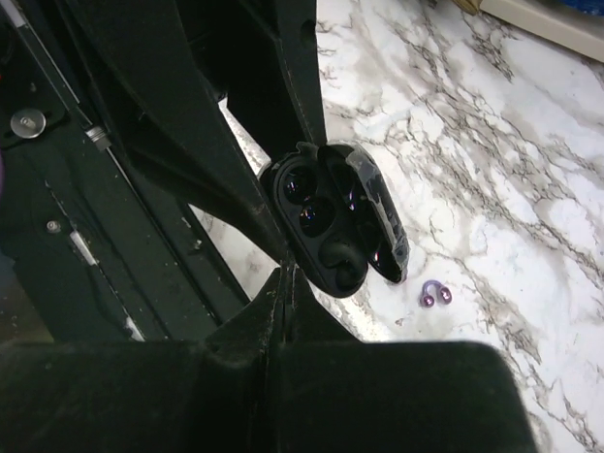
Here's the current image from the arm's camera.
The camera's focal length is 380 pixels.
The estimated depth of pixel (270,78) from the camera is 13.2 centimetres.
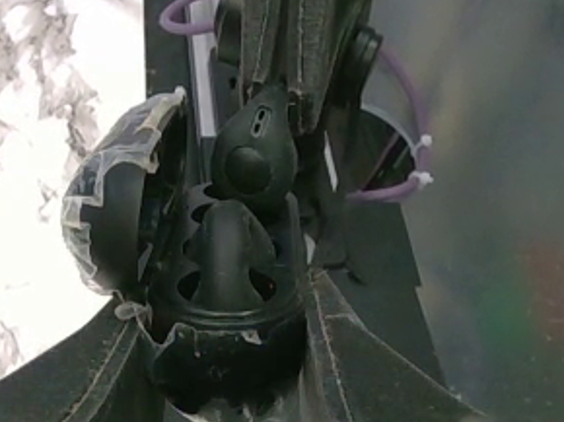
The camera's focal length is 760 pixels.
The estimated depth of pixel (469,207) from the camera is 51.5 centimetres.
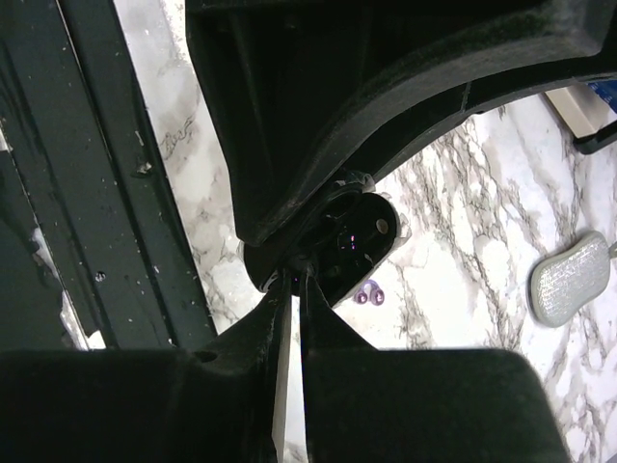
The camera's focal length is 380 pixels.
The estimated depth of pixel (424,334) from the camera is 42.3 centimetres.
